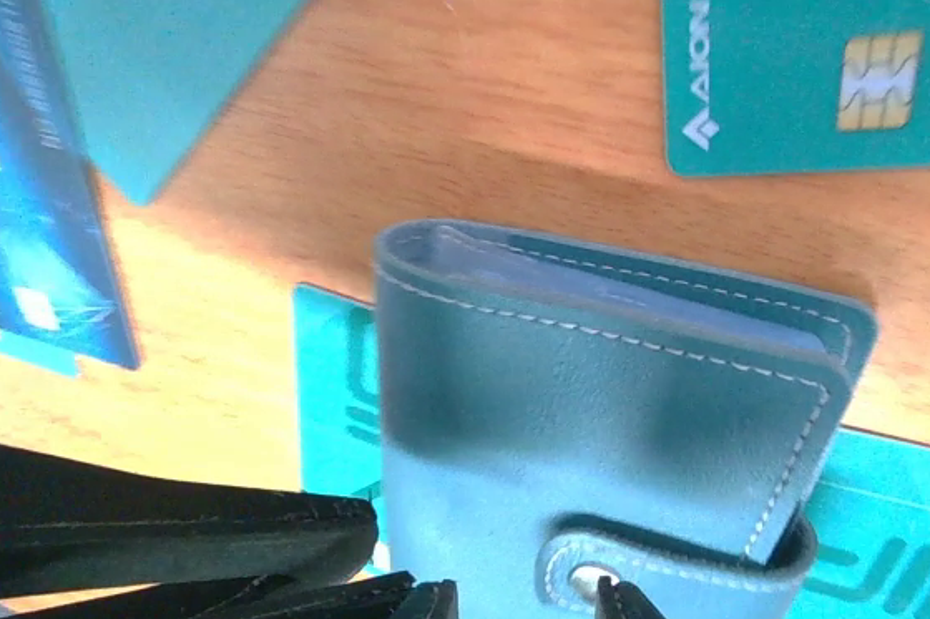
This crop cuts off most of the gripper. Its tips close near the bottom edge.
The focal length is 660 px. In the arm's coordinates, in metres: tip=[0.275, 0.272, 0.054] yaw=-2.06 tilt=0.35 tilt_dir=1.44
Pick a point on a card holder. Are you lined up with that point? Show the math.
Card holder: at (605, 412)
Spot straight below the gripper: (568, 513)
Offset right in the image ~ 0.005 m
Offset up in the image ~ 0.023 m
Image right, in the arm's axes = (cos(yaw), sin(yaw)) = (cos(-2.06), sin(-2.06)) = (-0.470, -0.883)
Image up, in the arm's axes = (-sin(yaw), cos(yaw)) = (0.883, -0.470)
Move = offset right * image right + offset up * image up = 0.005 * (-0.470, -0.883) + 0.023 * (0.883, -0.470) = (0.018, -0.015) m
New position = tip + move = (0.275, 0.272) + (0.018, -0.015) = (0.293, 0.257) m
Distance to move = sqrt(0.018**2 + (-0.015)**2) = 0.023 m
Lined up (within 0.02 m)? 0.023 >= 0.02, so no
